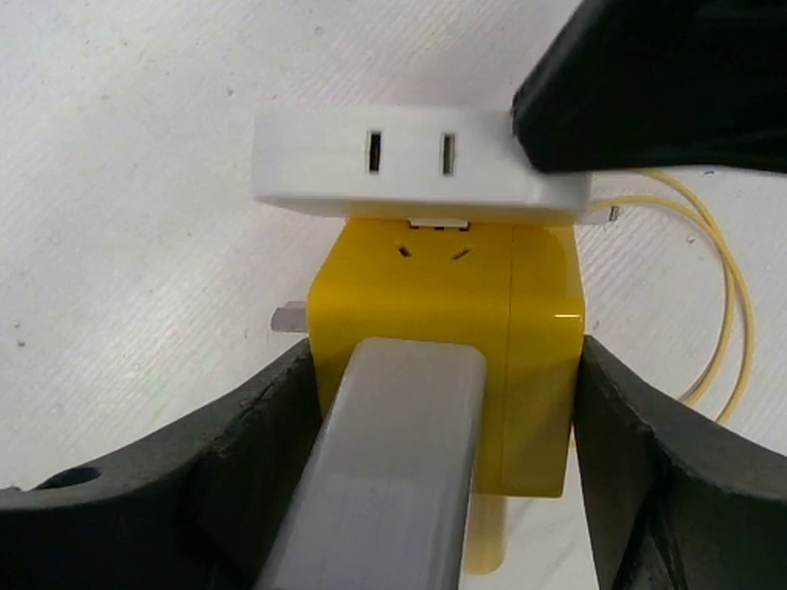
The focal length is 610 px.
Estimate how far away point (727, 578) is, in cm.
6.2
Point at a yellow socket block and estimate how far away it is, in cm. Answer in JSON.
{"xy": [452, 334], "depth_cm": 12.1}
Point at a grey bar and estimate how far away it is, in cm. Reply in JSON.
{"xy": [385, 489], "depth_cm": 9.2}
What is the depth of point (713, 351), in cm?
26.9
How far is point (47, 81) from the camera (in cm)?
21.9
